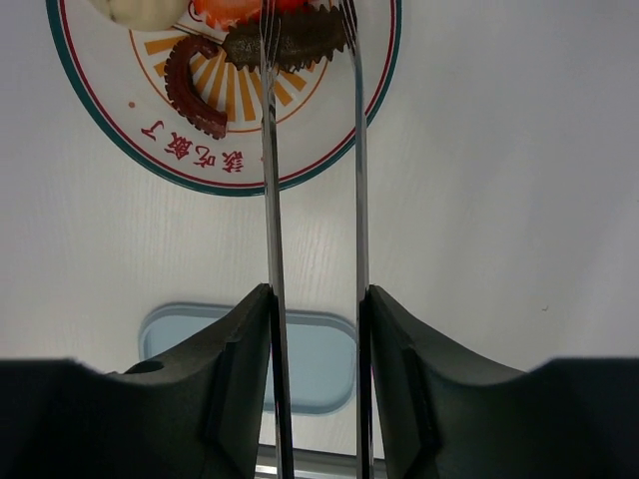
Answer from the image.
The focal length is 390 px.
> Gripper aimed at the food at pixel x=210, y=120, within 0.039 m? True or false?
false
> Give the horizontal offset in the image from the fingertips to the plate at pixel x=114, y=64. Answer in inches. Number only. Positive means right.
-5.0
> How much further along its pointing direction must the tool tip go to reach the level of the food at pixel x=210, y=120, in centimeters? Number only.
13.3
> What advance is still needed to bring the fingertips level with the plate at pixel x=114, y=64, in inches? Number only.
6.2
